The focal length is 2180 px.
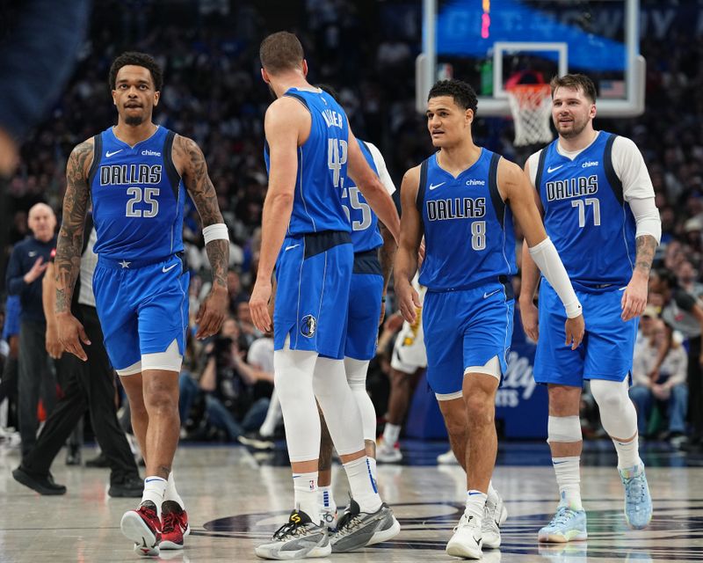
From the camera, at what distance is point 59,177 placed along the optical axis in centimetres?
3897

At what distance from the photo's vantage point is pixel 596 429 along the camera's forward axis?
26234mm

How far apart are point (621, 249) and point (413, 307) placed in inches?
51.1

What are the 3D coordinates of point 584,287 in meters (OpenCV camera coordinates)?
(1.30, 0.03, 12.18)

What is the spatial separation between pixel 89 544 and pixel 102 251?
1563mm

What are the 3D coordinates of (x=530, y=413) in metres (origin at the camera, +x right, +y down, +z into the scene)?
(2.05, 1.50, 25.02)

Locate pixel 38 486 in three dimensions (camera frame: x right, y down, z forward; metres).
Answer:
(-2.30, 1.50, 16.02)

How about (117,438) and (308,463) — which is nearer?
(308,463)

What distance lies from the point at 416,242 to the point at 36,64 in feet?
27.3

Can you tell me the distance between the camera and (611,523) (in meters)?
12.9

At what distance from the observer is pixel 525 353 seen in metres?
24.8

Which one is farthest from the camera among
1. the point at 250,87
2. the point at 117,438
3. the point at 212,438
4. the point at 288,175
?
the point at 250,87

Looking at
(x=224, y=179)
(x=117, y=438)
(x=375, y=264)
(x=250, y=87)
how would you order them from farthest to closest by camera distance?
(x=250, y=87), (x=224, y=179), (x=117, y=438), (x=375, y=264)

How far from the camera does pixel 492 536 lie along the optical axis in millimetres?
11039

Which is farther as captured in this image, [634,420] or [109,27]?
[109,27]

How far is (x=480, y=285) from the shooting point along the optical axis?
37.3 ft

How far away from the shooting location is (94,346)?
16.4 meters

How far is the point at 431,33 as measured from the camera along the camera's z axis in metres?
26.8

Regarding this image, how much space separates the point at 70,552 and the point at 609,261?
3.45 meters

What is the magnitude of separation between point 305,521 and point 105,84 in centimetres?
3648

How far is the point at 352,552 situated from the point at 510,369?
1403 centimetres

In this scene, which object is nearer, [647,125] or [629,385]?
[629,385]

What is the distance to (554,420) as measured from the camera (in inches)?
477
